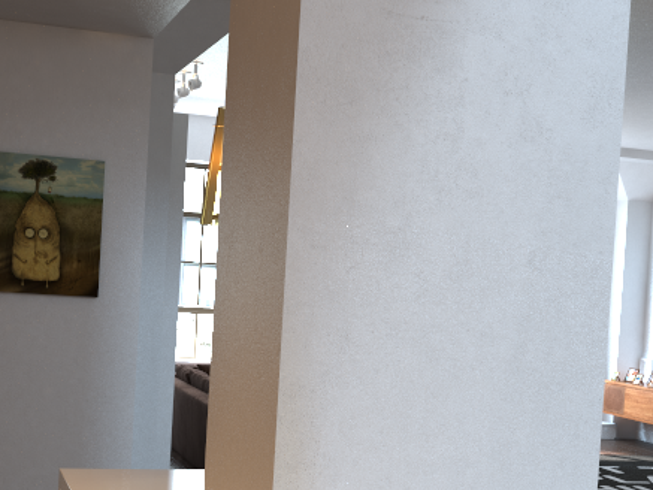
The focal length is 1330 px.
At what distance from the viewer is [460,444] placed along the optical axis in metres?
2.27

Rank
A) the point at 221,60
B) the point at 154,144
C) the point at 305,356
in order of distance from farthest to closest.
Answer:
the point at 221,60 → the point at 154,144 → the point at 305,356

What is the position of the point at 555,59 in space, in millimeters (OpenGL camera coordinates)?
(401, 325, -2324)

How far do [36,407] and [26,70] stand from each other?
1458 mm

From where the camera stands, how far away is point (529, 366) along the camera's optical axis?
2307mm

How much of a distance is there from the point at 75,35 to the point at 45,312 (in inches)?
48.0

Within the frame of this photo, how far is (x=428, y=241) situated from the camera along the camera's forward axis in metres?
2.26

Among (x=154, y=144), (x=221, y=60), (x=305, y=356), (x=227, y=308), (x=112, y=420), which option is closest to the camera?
(x=305, y=356)

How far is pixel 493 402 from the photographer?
229cm

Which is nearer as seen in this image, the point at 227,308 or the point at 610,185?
the point at 610,185

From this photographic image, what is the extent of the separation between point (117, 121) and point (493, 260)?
13.0 ft

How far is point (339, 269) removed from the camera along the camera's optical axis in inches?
87.3

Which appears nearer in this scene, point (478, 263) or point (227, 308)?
point (478, 263)

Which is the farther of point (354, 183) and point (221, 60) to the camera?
point (221, 60)

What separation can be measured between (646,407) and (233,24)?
35.6ft

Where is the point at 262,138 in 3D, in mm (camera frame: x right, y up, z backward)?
(-113, 190, -2420)

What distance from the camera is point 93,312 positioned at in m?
5.99

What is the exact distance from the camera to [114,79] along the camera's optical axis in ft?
19.8

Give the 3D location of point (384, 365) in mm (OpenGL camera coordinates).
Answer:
(98, -203, -2235)

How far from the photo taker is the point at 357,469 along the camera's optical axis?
7.29 feet

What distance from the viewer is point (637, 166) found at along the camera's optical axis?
13.5 metres

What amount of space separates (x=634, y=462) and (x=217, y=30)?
21.2ft

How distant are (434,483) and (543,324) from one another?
1.11 ft
